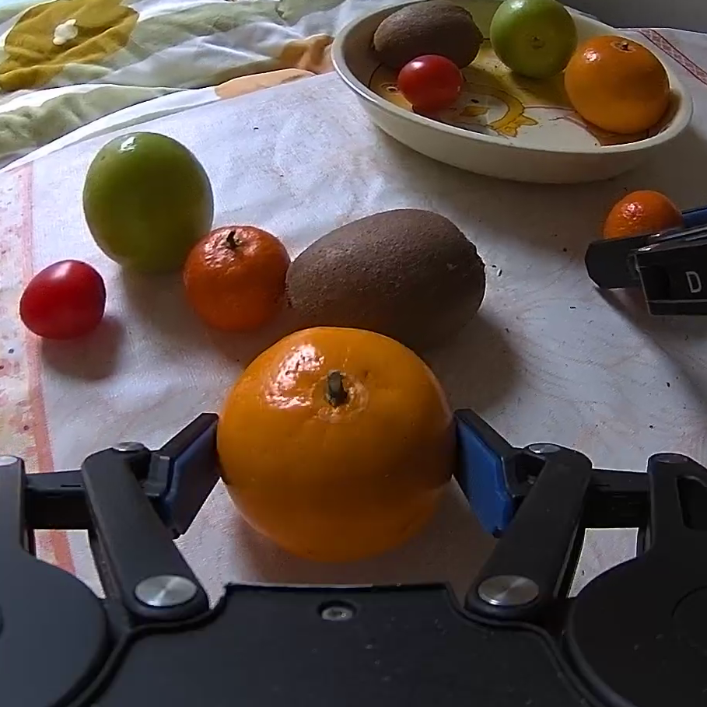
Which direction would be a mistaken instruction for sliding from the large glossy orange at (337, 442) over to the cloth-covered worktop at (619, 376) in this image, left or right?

left

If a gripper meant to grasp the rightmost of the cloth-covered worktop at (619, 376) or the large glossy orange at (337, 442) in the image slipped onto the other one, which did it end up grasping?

the large glossy orange

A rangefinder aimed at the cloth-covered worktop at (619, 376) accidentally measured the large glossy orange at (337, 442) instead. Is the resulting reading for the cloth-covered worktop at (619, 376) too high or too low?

too low

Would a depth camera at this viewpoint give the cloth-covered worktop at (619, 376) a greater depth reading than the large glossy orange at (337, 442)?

yes

